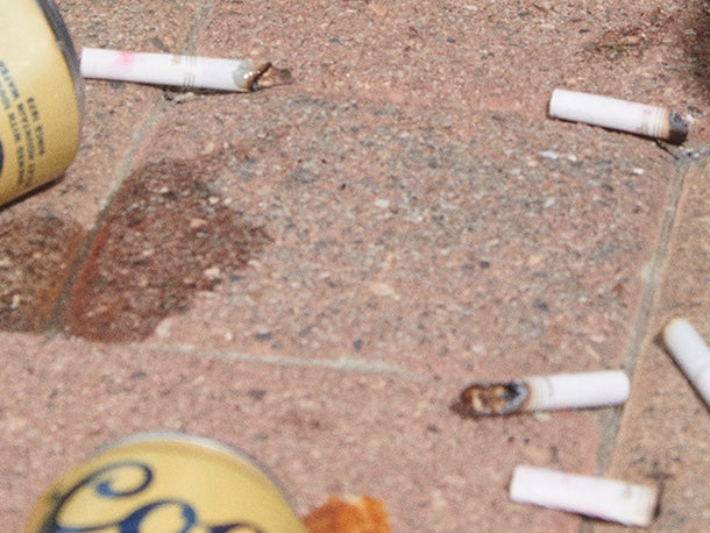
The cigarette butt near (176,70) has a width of 0.8 centimetres.
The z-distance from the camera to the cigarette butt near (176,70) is 79.8 centimetres.
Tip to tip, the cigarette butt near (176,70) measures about 5.2 centimetres.
